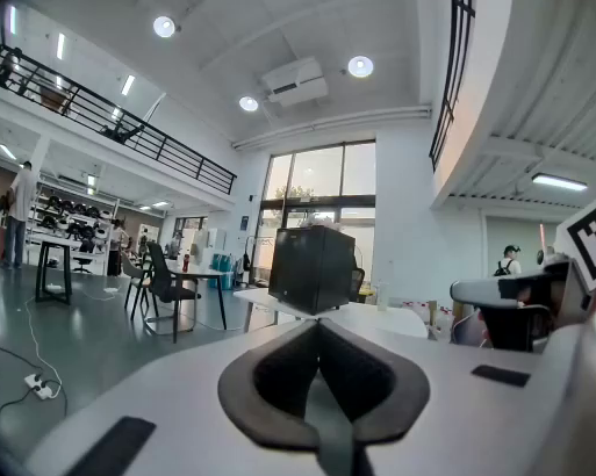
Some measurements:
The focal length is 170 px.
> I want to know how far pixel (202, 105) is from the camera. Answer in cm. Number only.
443.3
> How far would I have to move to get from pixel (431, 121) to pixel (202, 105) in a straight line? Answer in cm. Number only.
662.2
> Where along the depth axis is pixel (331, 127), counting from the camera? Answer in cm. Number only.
448.0
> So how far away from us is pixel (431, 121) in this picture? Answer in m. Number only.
3.146
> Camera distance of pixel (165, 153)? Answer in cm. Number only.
399.4
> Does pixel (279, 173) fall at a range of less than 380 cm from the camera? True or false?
False.
